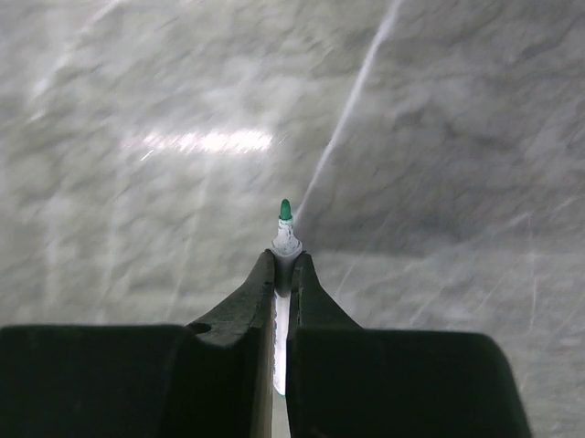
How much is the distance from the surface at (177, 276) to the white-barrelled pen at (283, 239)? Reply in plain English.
That's roughly 2.7 inches.
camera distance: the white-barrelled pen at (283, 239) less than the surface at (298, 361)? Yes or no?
no
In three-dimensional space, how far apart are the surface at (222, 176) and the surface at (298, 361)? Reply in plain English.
4.8 inches or so.
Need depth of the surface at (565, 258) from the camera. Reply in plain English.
Maybe 5.9 inches.
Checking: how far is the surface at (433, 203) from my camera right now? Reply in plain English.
The surface at (433, 203) sits about 5.6 inches away.
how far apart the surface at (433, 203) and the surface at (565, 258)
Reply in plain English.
Just about 2.5 inches.
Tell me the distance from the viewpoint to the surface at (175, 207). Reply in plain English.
Estimated at 6.2 inches.
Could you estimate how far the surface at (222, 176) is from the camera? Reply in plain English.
Approximately 5.8 inches.
